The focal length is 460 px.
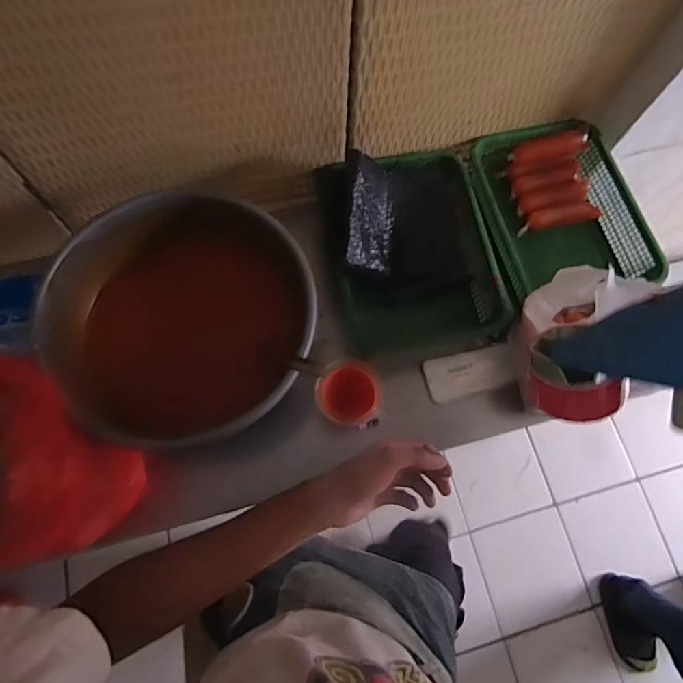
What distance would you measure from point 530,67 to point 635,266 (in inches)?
15.28

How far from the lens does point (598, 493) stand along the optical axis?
1524mm

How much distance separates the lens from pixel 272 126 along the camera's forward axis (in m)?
0.70

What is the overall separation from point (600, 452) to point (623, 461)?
0.08 meters

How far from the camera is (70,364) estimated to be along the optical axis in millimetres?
687

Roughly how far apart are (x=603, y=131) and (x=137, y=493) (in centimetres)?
101.7

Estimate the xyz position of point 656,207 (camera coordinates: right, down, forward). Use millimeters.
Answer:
(849, -363, 1223)

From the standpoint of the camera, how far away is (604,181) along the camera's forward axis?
841 millimetres

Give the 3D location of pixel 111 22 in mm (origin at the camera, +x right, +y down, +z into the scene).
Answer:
(-266, -370, 529)

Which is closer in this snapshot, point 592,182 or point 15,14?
point 15,14

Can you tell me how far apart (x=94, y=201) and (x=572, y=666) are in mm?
1746

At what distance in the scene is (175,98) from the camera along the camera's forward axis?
61.9 cm

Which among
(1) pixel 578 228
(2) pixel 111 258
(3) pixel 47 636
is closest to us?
(3) pixel 47 636

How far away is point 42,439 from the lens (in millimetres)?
515

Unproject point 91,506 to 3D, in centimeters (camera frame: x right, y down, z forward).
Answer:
(-30.9, 20.3, 58.3)

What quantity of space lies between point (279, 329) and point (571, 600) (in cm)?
131.0

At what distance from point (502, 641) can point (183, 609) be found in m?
1.32

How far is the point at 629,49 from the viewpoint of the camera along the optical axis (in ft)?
2.42

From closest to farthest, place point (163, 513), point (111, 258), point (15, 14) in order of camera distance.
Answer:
1. point (15, 14)
2. point (111, 258)
3. point (163, 513)

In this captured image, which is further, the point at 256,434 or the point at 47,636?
the point at 256,434

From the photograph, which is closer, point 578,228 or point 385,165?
point 385,165

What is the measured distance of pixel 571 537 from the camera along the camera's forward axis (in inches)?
58.36

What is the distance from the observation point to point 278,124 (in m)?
0.70
